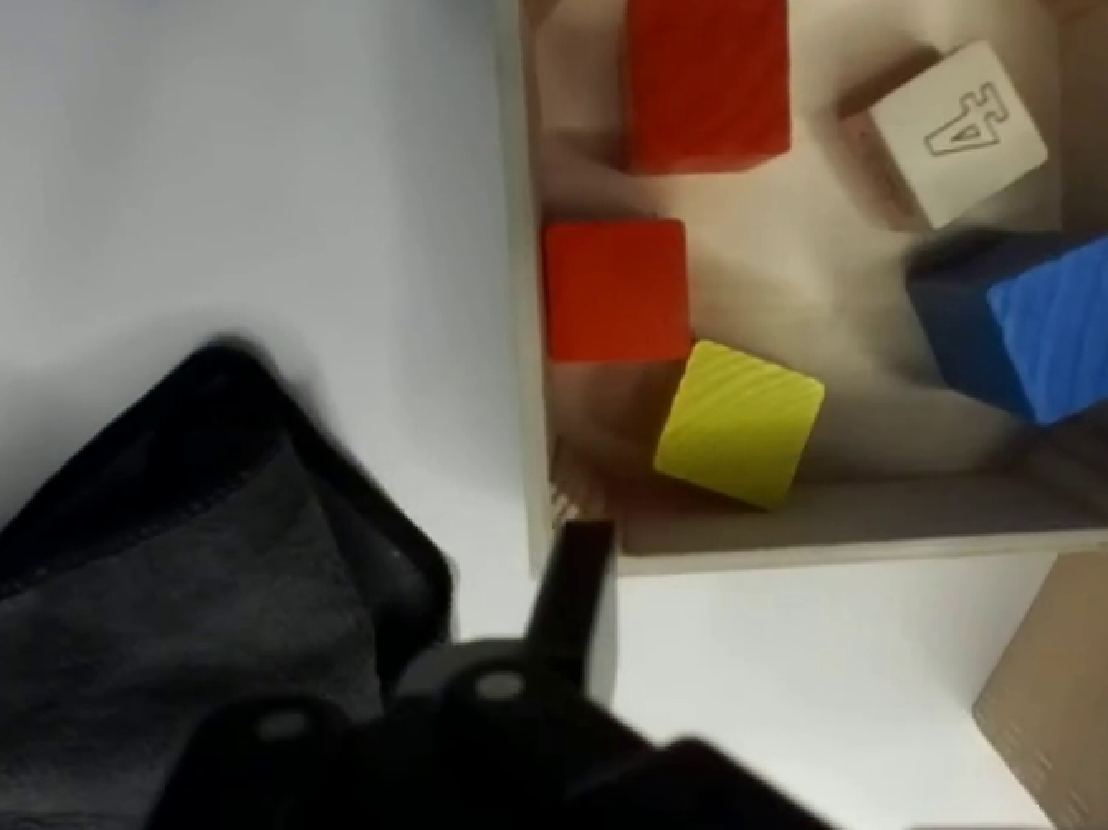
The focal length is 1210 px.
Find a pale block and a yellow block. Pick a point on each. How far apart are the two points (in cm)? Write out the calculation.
Pale block: pixel (963, 134), depth ≈ 25.9 cm
Yellow block: pixel (738, 425), depth ≈ 26.5 cm
Difference across the image ≈ 7.8 cm
Depth difference = 26.5 − 25.9 = 0.6 cm
Total distance = √(difference across the image² + depth difference²) = √(7.8² + 0.6²) = 7.8 cm
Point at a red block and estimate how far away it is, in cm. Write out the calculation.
Pixel: (706, 80)
Opposite edges: (620, 81), (789, 81)
Size in pixels = 789 − 620 = 169 px
Actual size ≈ 3.2 cm
Distance = focal length × actual size / size in pixels = 1210 × 3.2 / 169 = 22.9 cm
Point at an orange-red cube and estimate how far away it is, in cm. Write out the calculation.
Pixel: (617, 291)
Opposite edges: (614, 221), (619, 363)
Size in pixels = √((619 − 614)² + (363 − 221)²) = 142 px
Actual size ≈ 3.0 cm
Distance = focal length × actual size / size in pixels = 1210 × 3.0 / 142 = 25.6 cm
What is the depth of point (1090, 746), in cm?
25.3
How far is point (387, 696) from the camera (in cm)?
27.4
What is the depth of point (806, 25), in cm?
28.2
